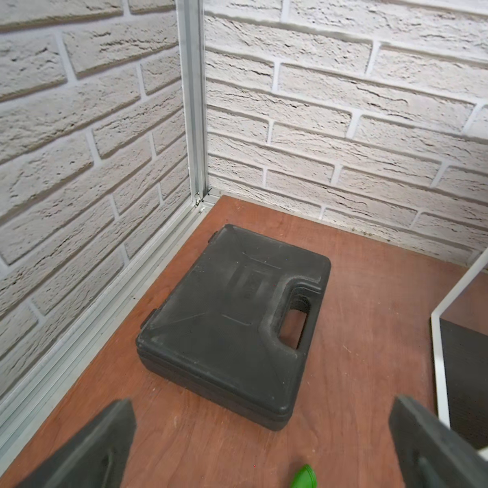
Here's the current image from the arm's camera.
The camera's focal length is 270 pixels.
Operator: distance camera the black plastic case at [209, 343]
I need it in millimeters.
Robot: 306
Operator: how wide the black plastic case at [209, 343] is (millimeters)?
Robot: 185
